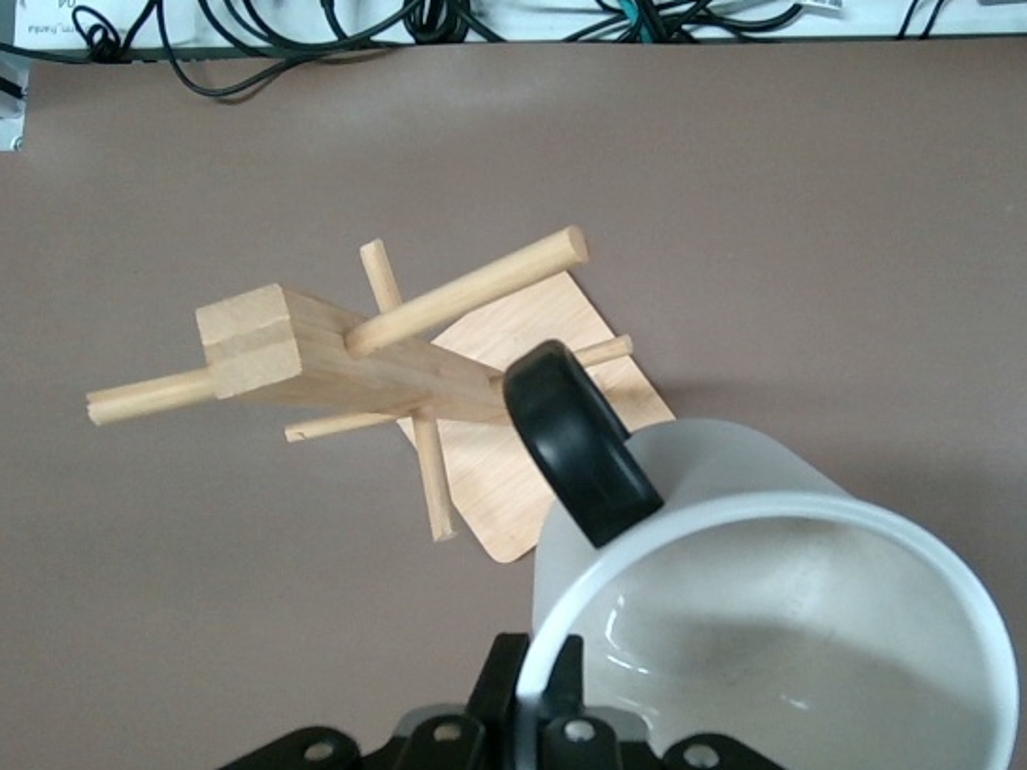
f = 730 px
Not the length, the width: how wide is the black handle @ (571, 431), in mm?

Probably around 17 millimetres.

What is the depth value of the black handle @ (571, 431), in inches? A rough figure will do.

The black handle @ (571, 431) sits about 5 inches away.

